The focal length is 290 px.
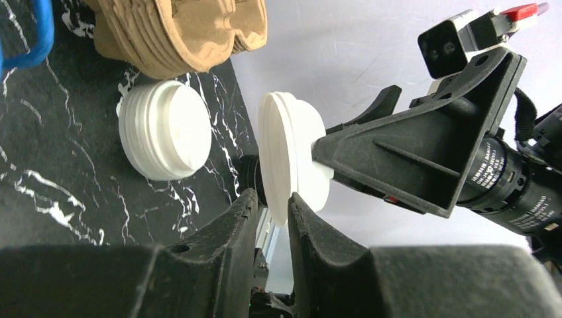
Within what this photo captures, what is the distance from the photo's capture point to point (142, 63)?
0.191 metres

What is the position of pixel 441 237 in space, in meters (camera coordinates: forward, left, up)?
(0.636, -0.371, -0.170)

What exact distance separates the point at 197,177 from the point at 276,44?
256 mm

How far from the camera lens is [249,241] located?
0.400 feet

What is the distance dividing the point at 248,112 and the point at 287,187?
0.364 m

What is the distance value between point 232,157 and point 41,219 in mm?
272

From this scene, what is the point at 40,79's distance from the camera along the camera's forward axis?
0.570 ft

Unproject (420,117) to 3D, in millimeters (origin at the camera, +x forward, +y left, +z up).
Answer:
(164, -83, 25)

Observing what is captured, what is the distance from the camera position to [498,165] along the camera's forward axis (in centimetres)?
19.6

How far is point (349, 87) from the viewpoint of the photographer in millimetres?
474

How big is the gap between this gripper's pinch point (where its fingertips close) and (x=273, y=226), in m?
0.451

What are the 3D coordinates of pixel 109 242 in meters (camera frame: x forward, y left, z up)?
(0.212, 0.124, -0.061)

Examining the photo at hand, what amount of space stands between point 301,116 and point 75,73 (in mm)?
161

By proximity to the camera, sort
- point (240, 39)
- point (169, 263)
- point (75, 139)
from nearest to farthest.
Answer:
point (169, 263)
point (75, 139)
point (240, 39)

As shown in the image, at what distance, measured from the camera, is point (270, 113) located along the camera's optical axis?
0.592 ft

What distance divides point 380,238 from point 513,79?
58.5cm

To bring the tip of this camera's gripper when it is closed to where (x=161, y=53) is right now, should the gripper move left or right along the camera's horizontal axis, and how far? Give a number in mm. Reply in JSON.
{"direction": "left", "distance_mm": 71}

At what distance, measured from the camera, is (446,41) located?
224mm

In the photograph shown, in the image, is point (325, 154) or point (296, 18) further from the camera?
point (296, 18)

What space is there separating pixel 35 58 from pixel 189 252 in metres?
0.086

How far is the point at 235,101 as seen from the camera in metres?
0.453

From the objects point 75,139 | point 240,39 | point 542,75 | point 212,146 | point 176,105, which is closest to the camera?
point 75,139

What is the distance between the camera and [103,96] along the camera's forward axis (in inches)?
8.54

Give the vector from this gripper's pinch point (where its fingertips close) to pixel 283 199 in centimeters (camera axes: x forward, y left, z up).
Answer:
(1.8, -0.7, -0.4)

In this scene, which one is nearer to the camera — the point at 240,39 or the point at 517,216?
the point at 517,216

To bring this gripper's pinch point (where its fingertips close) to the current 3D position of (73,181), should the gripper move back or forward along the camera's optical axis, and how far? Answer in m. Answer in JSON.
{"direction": "forward", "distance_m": 0.040}

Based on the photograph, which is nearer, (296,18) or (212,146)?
(212,146)
